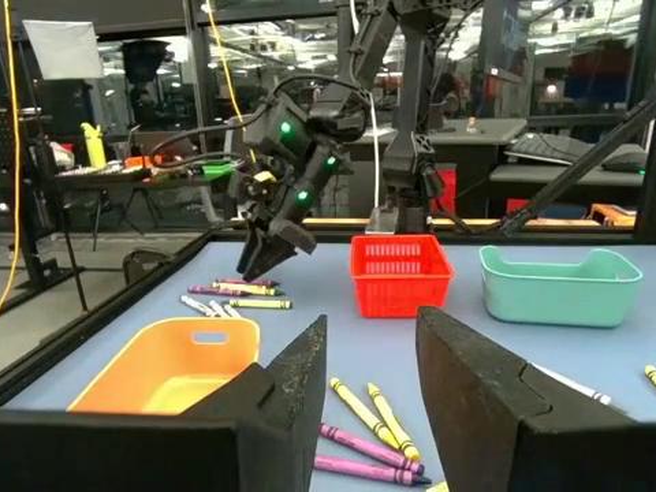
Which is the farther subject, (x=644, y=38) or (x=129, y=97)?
(x=129, y=97)

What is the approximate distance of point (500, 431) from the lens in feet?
0.211

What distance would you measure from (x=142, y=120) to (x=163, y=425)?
156.78 inches

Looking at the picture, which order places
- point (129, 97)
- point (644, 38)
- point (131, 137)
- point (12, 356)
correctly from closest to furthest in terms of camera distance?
1. point (12, 356)
2. point (131, 137)
3. point (644, 38)
4. point (129, 97)

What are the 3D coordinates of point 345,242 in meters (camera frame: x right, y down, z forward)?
(0.028, -0.006, 0.764)

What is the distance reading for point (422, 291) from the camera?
1.592ft

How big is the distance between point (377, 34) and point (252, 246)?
0.336m

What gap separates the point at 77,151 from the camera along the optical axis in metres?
2.592

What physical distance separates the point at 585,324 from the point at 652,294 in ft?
0.447

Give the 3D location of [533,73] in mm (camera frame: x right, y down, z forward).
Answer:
(1582, -1333, 3428)

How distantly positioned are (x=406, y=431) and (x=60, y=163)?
8.053ft

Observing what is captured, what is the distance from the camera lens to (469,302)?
1.757ft

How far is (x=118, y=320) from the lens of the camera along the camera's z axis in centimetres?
52.4

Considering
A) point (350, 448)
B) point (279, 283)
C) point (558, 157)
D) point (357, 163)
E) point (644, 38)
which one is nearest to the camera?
point (350, 448)

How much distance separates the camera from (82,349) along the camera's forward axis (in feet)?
1.525

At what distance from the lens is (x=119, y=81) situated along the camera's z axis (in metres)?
3.497

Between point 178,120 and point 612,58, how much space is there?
10.873 ft

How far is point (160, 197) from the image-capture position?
3542 mm

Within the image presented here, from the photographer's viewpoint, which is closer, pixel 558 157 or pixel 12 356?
pixel 558 157

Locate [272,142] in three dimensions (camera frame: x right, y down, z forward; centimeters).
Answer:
(-6.7, -12.3, 53.0)

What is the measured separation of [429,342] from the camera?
0.303ft

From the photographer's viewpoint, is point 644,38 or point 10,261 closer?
point 644,38

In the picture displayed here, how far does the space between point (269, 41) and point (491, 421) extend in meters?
3.827
